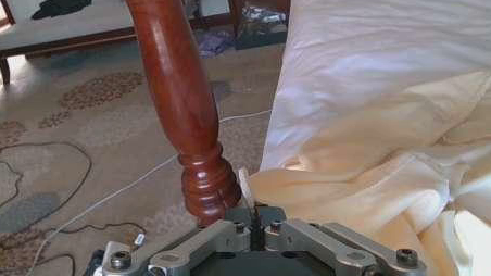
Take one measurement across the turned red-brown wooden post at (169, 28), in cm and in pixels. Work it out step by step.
Physical size ≈ 7.8 cm
Edges: (137, 39), (188, 23)
Apparent size = √((188 - 137)² + (39 - 23)²) = 53 px
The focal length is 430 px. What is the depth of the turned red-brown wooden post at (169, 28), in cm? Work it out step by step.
Distance from the camera = focal length · physical size / apparent size = 430 · 7.8 / 53 = 63.3 cm
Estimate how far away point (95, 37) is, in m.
3.191
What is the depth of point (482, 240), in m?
0.269
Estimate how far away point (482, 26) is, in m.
0.711
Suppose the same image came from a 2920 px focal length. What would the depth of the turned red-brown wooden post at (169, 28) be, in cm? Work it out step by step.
Distance from the camera = focal length · physical size / apparent size = 2920 · 7.8 / 53 = 429.7 cm
